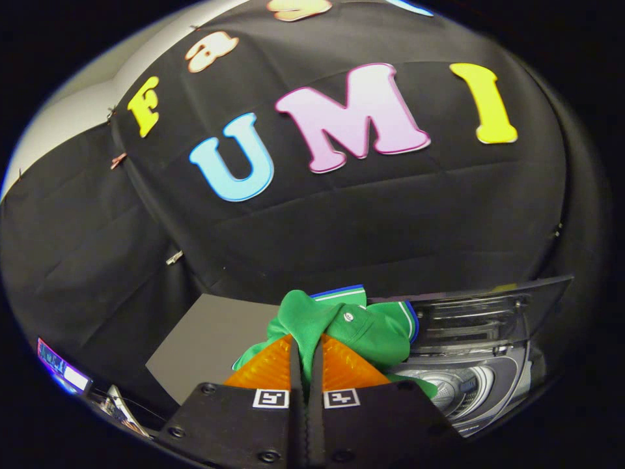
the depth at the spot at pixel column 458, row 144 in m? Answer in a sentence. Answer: From the lens, the spot at pixel column 458, row 144 is about 0.449 m away.
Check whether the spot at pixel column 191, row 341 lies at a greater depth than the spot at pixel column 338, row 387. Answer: Yep
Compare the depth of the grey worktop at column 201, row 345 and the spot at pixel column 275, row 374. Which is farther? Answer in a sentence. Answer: Seen from the camera, of the grey worktop at column 201, row 345 and the spot at pixel column 275, row 374 the further one is the grey worktop at column 201, row 345.
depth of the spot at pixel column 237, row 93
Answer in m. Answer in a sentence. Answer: By my estimate, the spot at pixel column 237, row 93 is 0.484 m from the camera.
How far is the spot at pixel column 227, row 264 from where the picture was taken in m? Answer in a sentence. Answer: The z-distance from the camera to the spot at pixel column 227, row 264 is 0.999 m.
